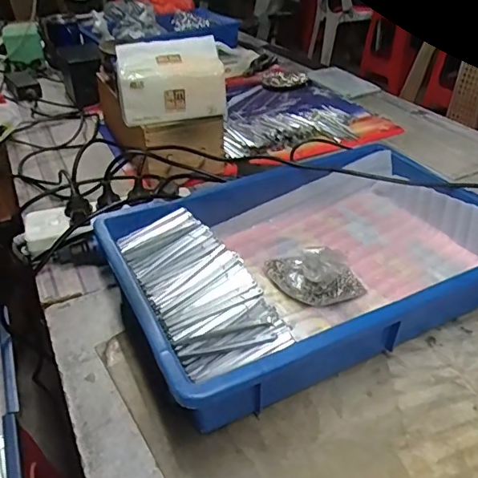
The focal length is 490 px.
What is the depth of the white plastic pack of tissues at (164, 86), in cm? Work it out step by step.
Opposite edges: (117, 81), (225, 81)
Real span: about 16.0 cm
Span in pixels = 225 - 117 = 108 px
Depth = focal length * real span / span in pixels = 490 * 16.0 / 108 = 72.6 cm
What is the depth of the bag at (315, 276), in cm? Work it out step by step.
Opposite edges: (264, 266), (366, 292)
Real span: about 11.7 cm
Span in pixels = sqrt((366 - 264)^2 + (292 - 266)^2) = 105 px
Depth = focal length * real span / span in pixels = 490 * 11.7 / 105 = 54.6 cm
